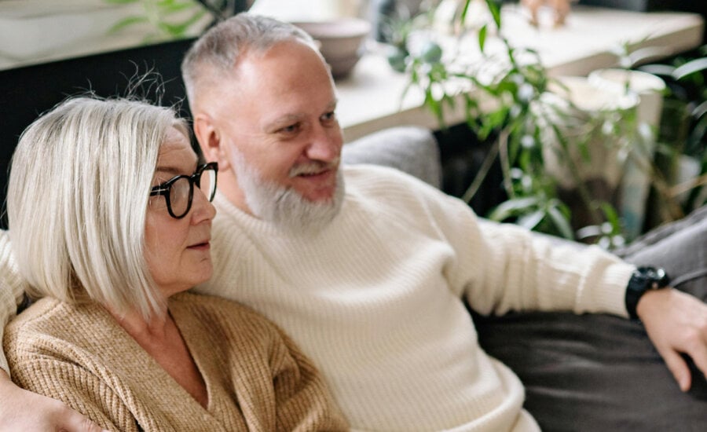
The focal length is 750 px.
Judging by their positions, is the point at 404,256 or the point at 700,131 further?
the point at 700,131

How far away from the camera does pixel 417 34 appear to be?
9.21 ft

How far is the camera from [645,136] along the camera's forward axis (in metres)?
2.29

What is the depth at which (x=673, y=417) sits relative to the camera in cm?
140

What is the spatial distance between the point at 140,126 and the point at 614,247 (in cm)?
165

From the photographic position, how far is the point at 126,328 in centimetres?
106

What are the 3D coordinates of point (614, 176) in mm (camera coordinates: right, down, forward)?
(897, -136, 2590)

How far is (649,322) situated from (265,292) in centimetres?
79

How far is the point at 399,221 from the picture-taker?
152 centimetres

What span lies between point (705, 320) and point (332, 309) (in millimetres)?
737

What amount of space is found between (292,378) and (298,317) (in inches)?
4.8

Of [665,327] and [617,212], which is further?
[617,212]

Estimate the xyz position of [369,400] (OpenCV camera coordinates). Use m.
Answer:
(0.03, 0.32, 1.31)

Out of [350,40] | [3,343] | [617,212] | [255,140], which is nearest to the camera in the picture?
[3,343]

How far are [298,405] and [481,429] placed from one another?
0.37 metres

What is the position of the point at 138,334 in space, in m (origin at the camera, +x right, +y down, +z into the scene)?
(-0.30, 0.17, 1.07)

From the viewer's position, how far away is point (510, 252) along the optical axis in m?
1.65

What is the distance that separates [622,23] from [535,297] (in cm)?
213

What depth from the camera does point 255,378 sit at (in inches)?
44.4

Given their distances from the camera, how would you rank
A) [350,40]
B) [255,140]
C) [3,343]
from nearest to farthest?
1. [3,343]
2. [255,140]
3. [350,40]

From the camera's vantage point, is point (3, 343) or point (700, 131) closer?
point (3, 343)

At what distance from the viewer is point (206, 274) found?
3.57 feet

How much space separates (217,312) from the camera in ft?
3.90
